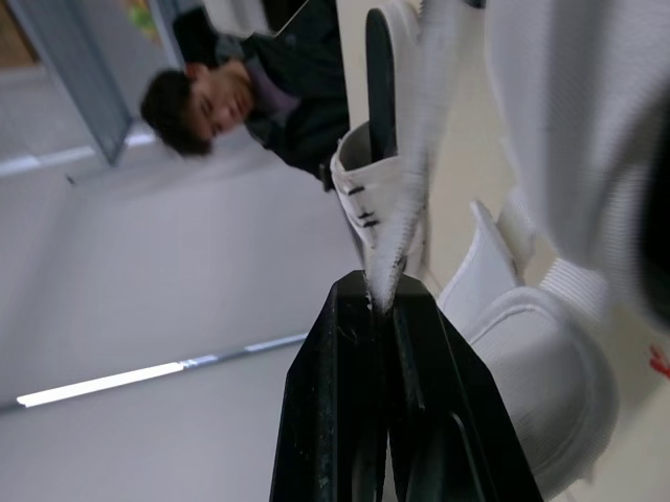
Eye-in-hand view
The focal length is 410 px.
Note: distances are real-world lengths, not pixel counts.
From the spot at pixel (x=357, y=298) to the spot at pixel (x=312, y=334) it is 1.0 centimetres.
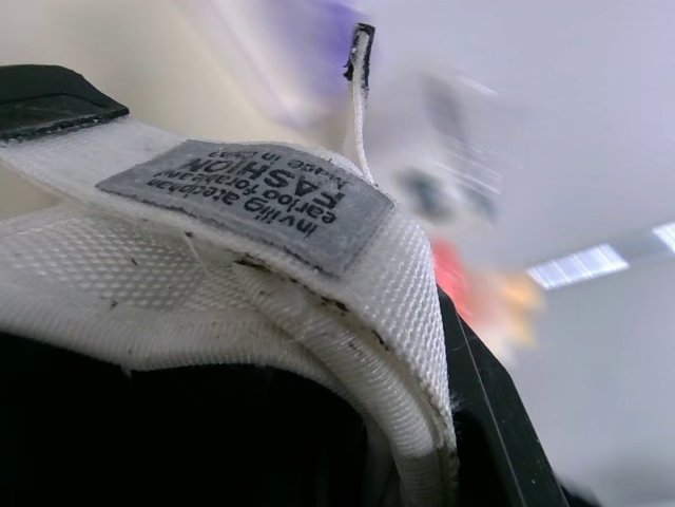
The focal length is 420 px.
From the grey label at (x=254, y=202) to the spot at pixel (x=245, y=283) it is 1.2 centimetres.
